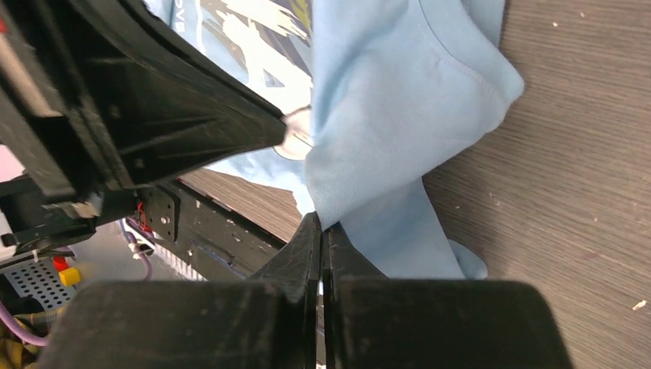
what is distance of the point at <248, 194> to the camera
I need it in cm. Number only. 35.2
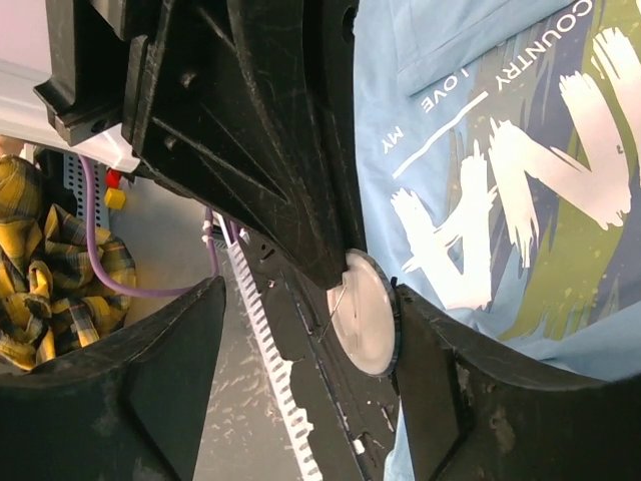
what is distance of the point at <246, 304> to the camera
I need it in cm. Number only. 47.6
